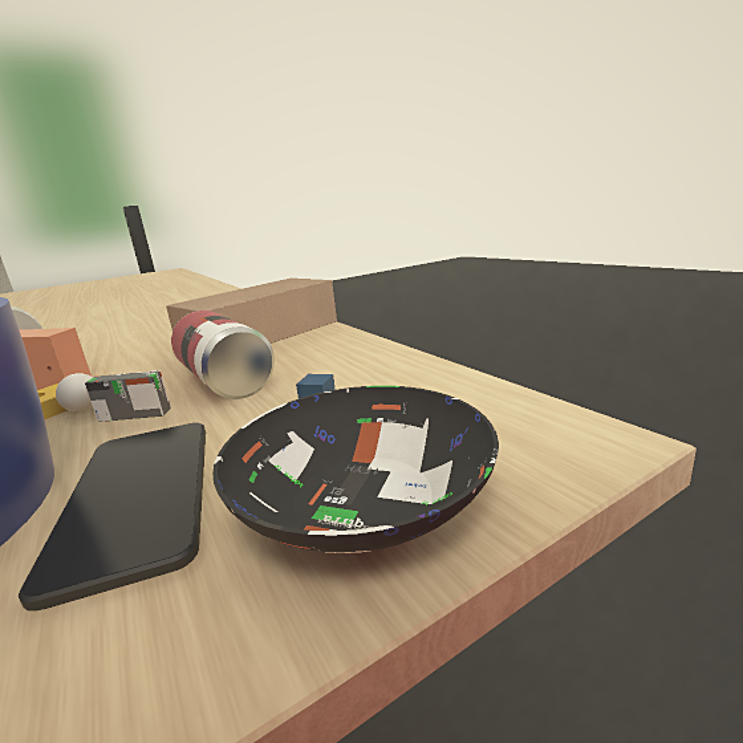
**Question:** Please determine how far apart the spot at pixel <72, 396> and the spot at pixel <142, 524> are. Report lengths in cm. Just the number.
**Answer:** 22.2

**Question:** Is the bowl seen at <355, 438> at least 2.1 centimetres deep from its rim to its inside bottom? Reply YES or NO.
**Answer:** YES.

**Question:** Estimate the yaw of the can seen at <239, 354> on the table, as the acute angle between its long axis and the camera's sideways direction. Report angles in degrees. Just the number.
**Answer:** 54

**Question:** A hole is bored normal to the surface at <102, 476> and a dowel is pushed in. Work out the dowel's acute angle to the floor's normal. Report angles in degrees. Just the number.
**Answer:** 0

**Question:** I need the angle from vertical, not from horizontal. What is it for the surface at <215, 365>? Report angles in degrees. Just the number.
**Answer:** 0

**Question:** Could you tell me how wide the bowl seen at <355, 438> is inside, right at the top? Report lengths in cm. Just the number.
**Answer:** 14.2

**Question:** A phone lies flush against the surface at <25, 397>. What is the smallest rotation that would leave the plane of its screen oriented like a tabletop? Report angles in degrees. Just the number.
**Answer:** 85

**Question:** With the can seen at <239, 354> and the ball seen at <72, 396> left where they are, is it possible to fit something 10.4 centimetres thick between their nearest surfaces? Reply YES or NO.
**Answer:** NO.

